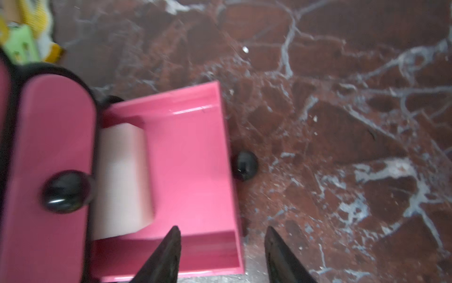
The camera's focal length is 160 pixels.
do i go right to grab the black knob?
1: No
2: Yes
2
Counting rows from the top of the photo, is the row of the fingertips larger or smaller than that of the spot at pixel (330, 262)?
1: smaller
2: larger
1
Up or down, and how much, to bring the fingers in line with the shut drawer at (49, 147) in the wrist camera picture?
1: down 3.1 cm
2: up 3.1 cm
2
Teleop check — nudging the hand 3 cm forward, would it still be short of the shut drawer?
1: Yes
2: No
1
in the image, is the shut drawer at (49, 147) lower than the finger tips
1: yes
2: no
2
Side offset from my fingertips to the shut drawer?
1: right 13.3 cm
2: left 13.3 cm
2
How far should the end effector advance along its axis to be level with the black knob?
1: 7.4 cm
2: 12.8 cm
1
